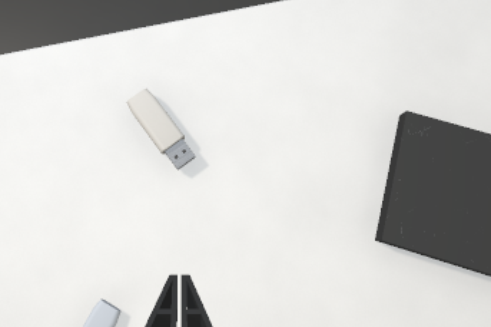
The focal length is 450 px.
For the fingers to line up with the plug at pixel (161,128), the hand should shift 0.4 inches left.
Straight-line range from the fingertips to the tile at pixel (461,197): 6.7 inches.
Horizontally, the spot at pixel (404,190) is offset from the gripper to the right.
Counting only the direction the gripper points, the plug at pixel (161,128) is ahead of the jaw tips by 4.6 inches.
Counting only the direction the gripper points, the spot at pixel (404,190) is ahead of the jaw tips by 3.5 inches.
